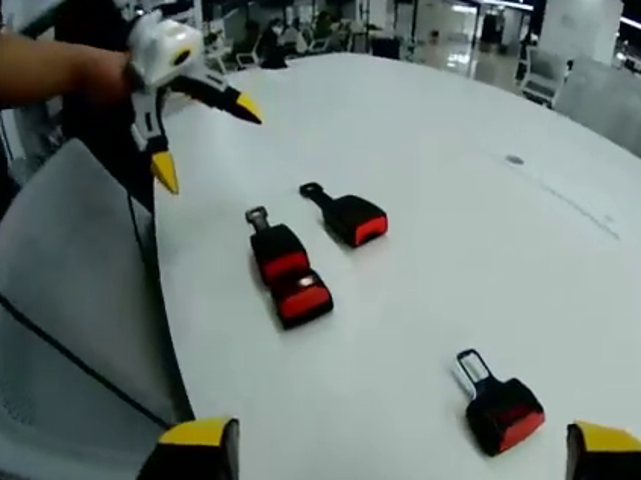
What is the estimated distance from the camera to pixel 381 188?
1.466 ft

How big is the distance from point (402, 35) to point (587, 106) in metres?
5.411

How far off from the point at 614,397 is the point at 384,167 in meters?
0.445

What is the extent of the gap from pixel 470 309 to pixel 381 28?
6.399 metres

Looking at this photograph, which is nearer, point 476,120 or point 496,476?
point 496,476

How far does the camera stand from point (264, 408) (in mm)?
225

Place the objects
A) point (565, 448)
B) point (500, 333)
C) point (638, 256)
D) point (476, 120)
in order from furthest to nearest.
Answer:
point (476, 120) → point (638, 256) → point (500, 333) → point (565, 448)

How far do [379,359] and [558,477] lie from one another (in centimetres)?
17.9

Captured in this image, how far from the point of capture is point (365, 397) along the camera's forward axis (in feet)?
0.727

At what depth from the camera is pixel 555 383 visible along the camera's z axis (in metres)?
0.196

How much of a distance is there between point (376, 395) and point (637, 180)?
78.8 centimetres

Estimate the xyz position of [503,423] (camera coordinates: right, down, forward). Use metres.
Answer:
(0.119, 0.122, 0.163)

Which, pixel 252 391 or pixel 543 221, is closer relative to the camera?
pixel 252 391

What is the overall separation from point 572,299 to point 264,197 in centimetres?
41.8

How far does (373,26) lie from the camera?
5092 mm

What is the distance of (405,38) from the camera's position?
4.996 meters

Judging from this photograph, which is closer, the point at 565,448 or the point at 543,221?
the point at 565,448

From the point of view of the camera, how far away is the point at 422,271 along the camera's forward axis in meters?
0.316

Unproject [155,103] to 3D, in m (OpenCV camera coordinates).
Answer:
(-0.193, -0.158, 0.308)

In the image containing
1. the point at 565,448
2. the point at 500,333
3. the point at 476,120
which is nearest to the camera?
the point at 565,448

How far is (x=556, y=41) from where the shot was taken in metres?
2.911

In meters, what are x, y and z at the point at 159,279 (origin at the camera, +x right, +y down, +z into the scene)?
(-0.201, 0.040, 0.360)

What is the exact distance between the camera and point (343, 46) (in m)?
4.970
